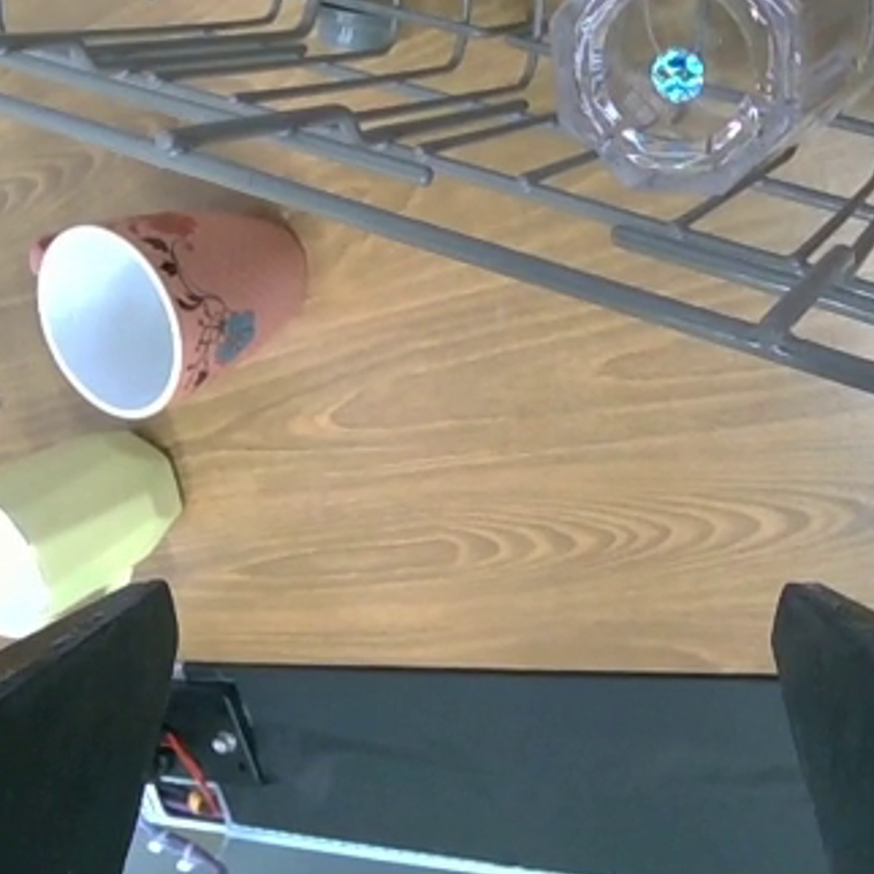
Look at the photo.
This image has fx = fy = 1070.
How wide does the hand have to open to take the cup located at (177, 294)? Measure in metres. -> It measures about 0.074 metres.
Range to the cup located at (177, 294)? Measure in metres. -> Close to 0.419 metres.
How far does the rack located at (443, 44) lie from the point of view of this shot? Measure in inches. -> Close to 17.0 inches.
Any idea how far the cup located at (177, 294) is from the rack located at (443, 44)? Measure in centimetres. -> 14.8 centimetres
